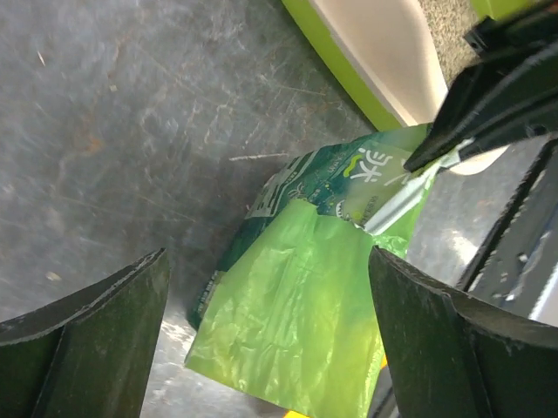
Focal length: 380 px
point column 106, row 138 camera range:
35.9 cm
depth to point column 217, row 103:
40.1 cm
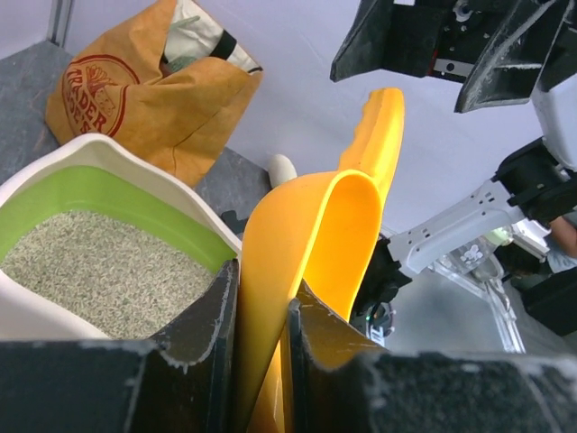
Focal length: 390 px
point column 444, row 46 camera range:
31.5 cm
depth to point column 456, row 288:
103.1 cm
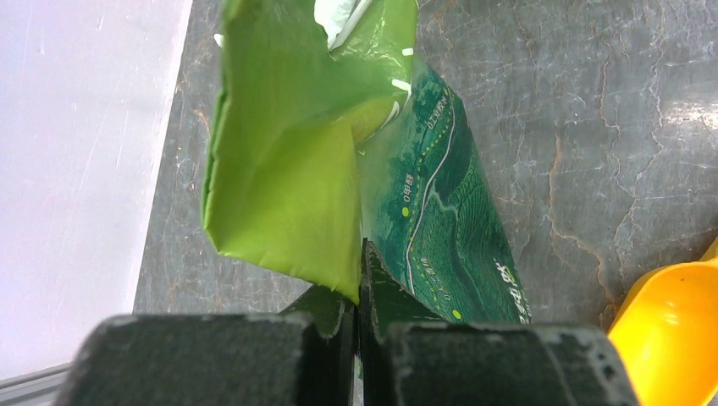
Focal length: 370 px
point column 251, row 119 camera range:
9.1 cm
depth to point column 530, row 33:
31.1 cm
